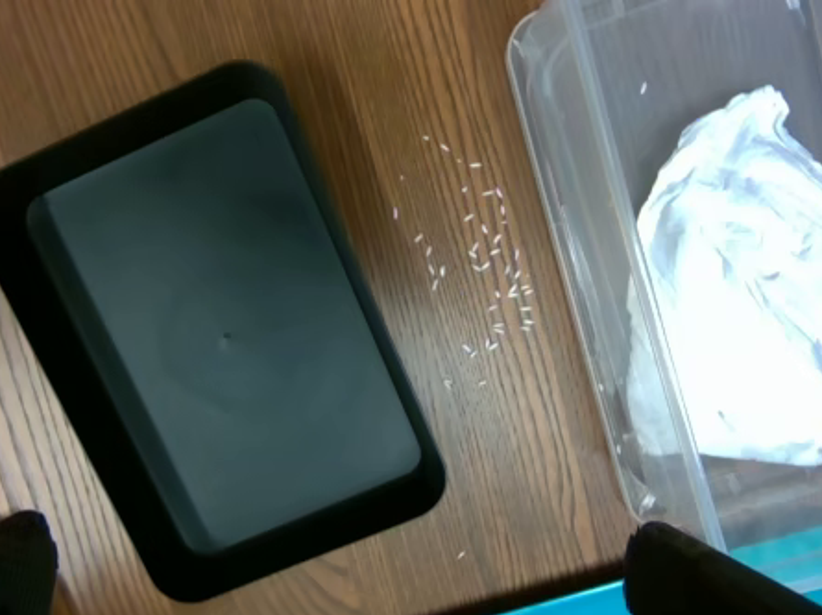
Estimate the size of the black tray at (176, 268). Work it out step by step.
Real size ≈ 28.6 cm
Opposite edges: (110, 118), (299, 560)
Apparent size = √((299 - 110)² + (560 - 118)²) = 481 px
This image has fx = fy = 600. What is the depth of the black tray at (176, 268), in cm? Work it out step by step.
Distance from the camera = focal length × real size / apparent size = 600 × 28.6 / 481 = 35.7 cm
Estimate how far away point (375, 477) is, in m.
0.39
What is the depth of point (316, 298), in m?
0.37
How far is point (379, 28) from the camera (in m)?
0.34
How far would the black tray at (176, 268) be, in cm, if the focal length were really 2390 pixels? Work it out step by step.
Distance from the camera = focal length × real size / apparent size = 2390 × 28.6 / 481 = 142.1 cm
